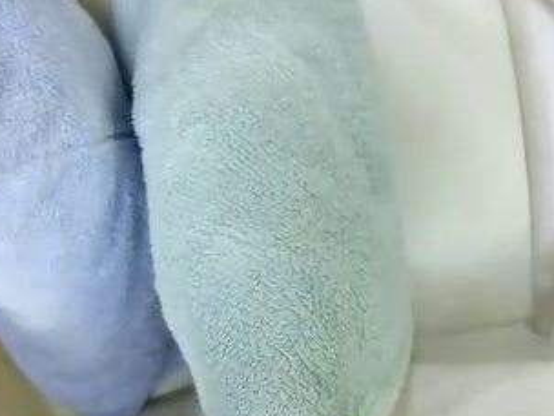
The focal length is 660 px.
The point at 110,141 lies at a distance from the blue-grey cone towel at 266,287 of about 9.3 centimeters.
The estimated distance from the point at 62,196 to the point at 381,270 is 9.4 centimeters.
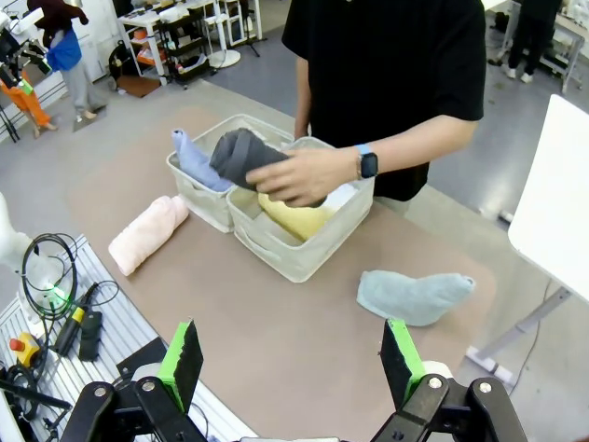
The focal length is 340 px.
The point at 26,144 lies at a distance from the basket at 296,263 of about 370.0 centimeters.
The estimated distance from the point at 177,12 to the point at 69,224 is 205.2 centimeters.
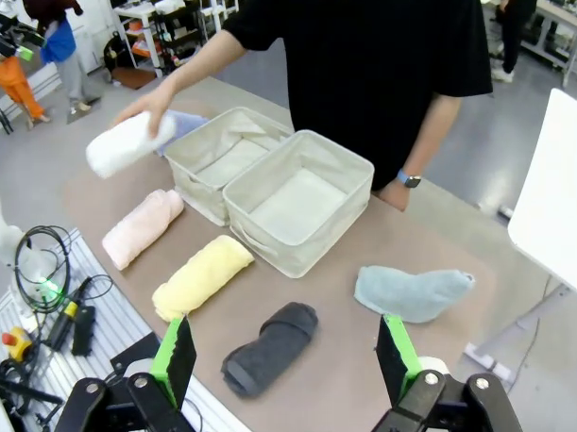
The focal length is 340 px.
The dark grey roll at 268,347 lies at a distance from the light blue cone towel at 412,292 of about 27.1 centimeters.
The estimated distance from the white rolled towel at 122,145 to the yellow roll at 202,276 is 31.8 centimeters.
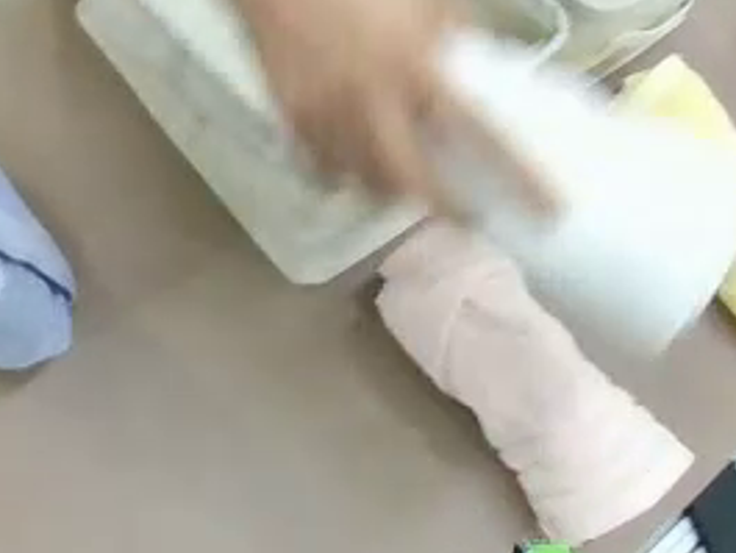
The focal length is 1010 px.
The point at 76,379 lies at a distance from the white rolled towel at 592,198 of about 35.2 centimeters.
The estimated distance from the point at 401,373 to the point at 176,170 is 20.6 centimeters.
